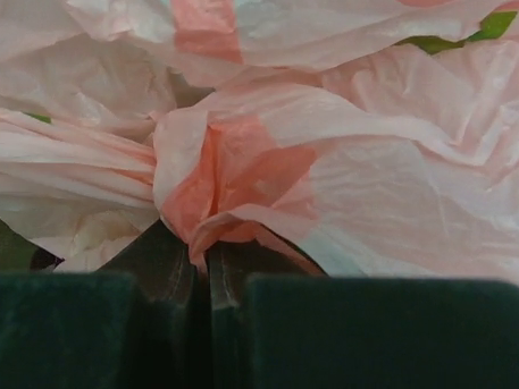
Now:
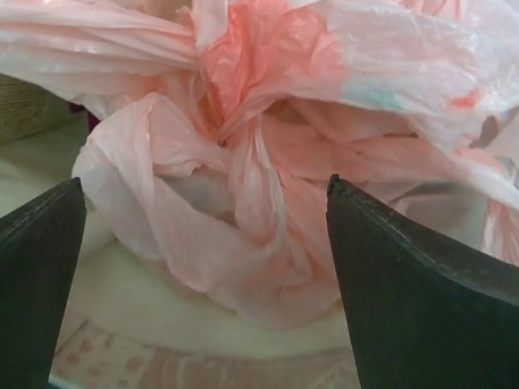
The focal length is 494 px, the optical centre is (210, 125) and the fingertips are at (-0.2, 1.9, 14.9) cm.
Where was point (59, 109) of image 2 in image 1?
[18, 253]
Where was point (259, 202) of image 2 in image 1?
out of view
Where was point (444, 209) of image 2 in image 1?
out of view
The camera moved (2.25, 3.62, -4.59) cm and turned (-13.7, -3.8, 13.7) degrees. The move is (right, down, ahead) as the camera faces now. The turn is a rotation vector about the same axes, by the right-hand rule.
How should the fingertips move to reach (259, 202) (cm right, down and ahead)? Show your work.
Match in image 1: out of view, so can't triangulate
Depth by eye ≈ 15.7 cm
Right of the camera = (x − centre x) × depth / focal length = (259 − 210) × 15.7 / 494 = 1.6 cm
Down from the camera = (y − centre y) × depth / focal length = (202 − 125) × 15.7 / 494 = 2.4 cm
From the fingertips = (right, down, depth) − fingertips = (1.6, 2.4, 15.7) − (-0.2, 1.9, 14.9) = (1.8, 0.5, 0.8) cm
Between the fingers? yes
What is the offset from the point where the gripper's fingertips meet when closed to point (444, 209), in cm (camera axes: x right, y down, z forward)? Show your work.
Match in image 1: out of view, so can't triangulate
Depth by eye ≈ 15.7 cm
Right of the camera = (x − centre x) × depth / focal length = (444 − 210) × 15.7 / 494 = 7.4 cm
Down from the camera = (y − centre y) × depth / focal length = (209 − 125) × 15.7 / 494 = 2.7 cm
From the fingertips = (right, down, depth) − fingertips = (7.4, 2.7, 15.7) − (-0.2, 1.9, 14.9) = (7.6, 0.8, 0.8) cm
Between the fingers? no
